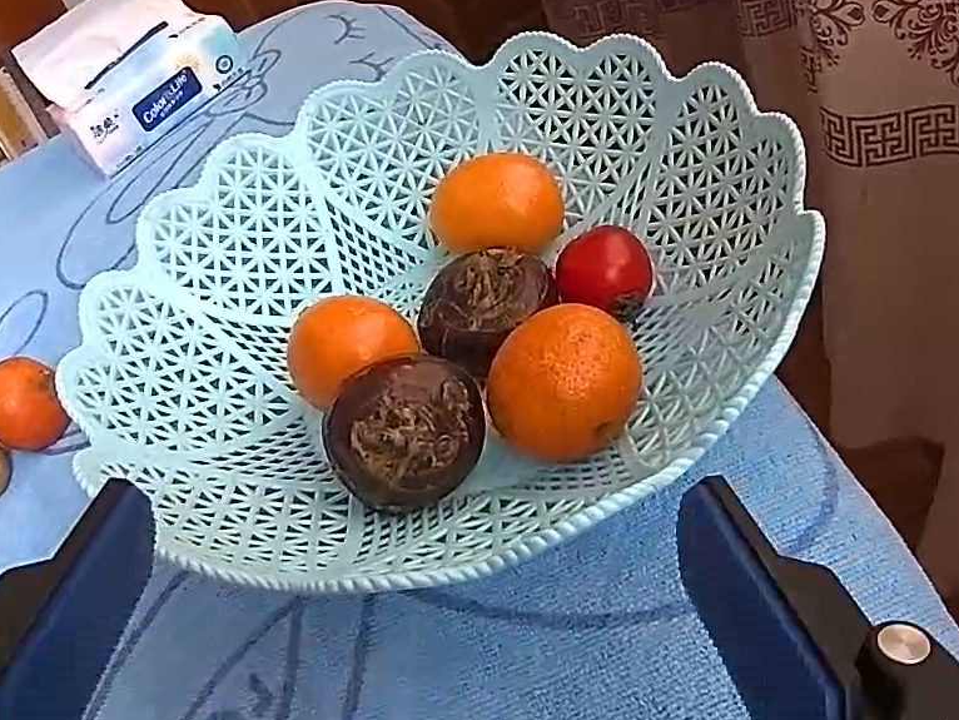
If the red tomato at (601, 269) stays put and the brown round fruit at (406, 427) is nudged sideways toward it, is the brown round fruit at (406, 427) nudged right or left? Format: JSON
Answer: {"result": "right"}
Placing cropped thumbnails of the orange at (566, 371) and the brown round fruit at (406, 427) side by side in their original left-to-right order, which would be at the right end, the orange at (566, 371) or the brown round fruit at (406, 427)? Format: JSON
Answer: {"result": "the orange"}
